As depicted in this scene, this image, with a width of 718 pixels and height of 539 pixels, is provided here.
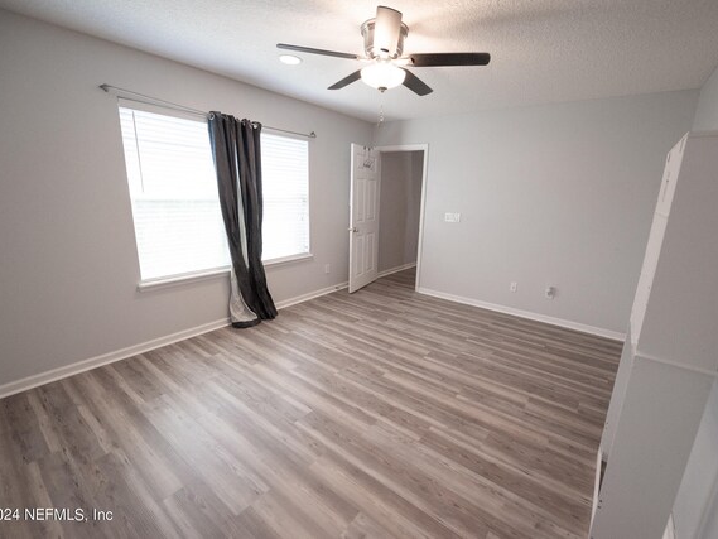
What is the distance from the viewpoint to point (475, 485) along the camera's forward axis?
60.0 inches

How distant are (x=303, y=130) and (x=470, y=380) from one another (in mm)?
3224

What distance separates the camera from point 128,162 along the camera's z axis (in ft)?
8.35

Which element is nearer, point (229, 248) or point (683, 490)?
point (683, 490)

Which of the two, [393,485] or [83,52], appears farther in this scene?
[83,52]

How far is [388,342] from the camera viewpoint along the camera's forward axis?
300 centimetres

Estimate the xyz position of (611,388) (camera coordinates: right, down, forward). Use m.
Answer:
(1.99, 0.93, 2.31)

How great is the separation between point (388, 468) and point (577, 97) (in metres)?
3.68

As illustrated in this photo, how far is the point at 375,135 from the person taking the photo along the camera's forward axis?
15.4 feet

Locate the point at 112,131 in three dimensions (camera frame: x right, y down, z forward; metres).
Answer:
(-1.82, -1.02, 2.43)

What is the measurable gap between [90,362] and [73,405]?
0.51 meters

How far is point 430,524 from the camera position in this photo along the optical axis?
1347 mm

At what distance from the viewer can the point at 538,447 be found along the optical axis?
69.1 inches

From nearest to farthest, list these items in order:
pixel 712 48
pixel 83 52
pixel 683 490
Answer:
pixel 683 490 → pixel 712 48 → pixel 83 52

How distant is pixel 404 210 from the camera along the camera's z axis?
5827mm

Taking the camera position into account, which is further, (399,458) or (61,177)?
(61,177)

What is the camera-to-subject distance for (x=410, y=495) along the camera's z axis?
1480 mm

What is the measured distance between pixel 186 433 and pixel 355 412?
1001 mm

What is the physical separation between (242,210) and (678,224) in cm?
317

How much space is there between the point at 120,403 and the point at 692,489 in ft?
10.0

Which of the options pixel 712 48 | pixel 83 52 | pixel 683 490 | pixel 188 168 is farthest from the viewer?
pixel 188 168

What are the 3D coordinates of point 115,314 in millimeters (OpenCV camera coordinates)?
(-1950, 368, 2634)

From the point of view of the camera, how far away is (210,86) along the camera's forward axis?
288 cm
